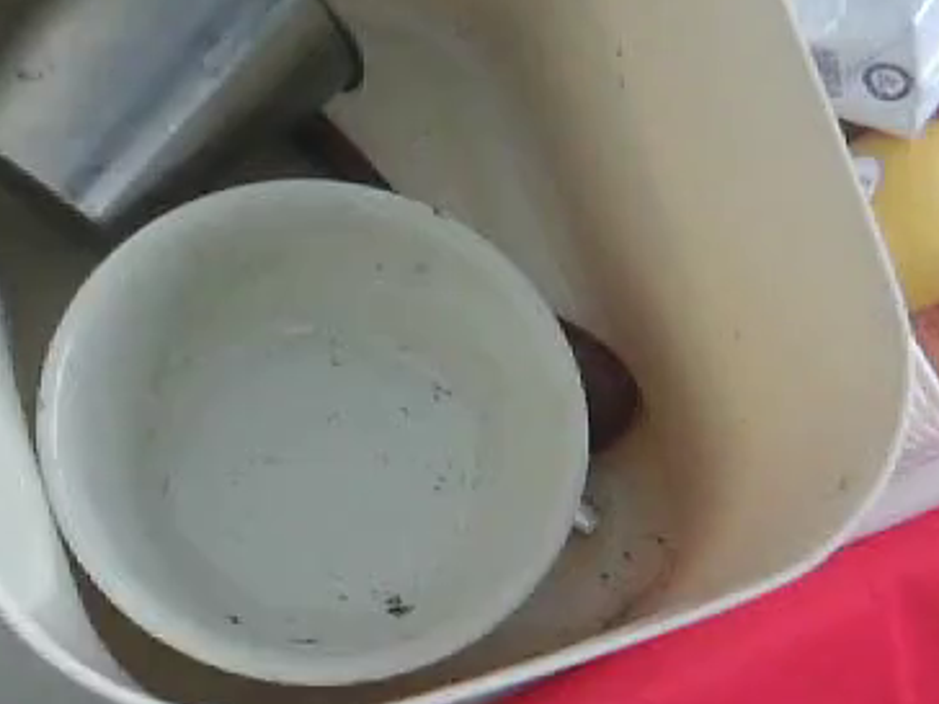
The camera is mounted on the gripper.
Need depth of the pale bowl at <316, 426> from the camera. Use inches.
approximately 14.0 inches
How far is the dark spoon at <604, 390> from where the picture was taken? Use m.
approximately 0.370 metres
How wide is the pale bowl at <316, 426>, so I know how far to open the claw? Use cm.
approximately 13.3 centimetres
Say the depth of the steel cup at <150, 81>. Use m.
approximately 0.309 metres
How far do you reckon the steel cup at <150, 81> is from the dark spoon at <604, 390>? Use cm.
approximately 14.1 centimetres
